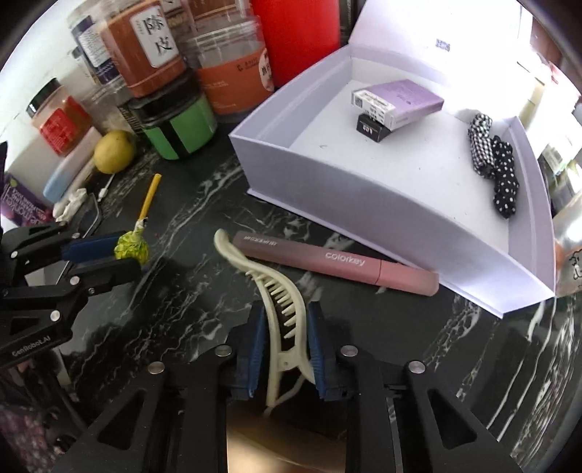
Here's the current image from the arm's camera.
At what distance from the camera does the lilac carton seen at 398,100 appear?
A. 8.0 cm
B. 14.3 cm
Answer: B.
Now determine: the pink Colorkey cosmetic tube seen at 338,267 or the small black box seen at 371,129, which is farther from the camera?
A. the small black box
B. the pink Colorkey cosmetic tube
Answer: A.
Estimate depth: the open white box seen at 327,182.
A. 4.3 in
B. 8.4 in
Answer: A.
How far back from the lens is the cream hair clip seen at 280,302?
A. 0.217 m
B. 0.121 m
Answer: B.
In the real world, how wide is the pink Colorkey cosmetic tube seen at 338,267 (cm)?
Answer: 1.5 cm
